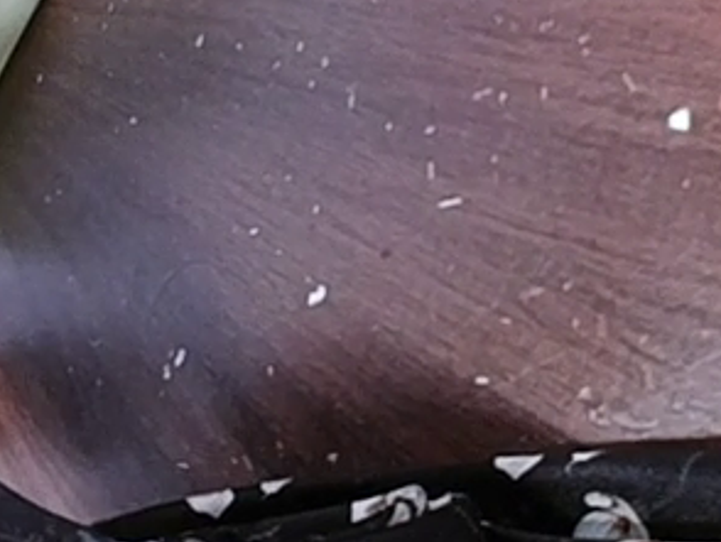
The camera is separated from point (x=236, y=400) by 16 centimeters.
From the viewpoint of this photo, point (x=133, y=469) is 20 centimeters away.
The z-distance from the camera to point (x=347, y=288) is 14 centimeters.
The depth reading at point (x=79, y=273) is 23 centimeters.
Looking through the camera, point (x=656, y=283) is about 10 centimeters away.
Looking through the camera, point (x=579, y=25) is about 11 centimeters away.
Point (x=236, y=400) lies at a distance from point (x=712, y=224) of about 10 centimeters.
